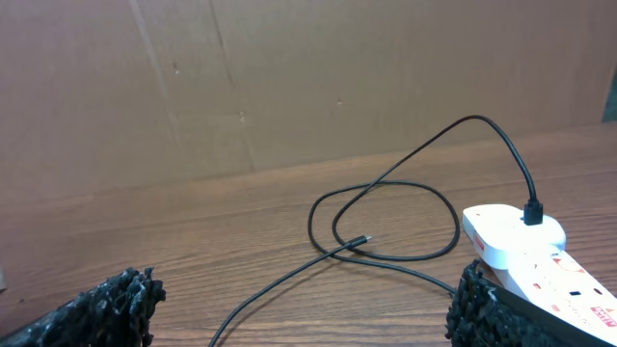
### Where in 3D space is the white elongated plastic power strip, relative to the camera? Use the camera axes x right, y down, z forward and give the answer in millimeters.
(201, 87, 264)

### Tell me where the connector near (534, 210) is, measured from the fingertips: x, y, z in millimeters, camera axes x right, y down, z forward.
(200, -1, 175)

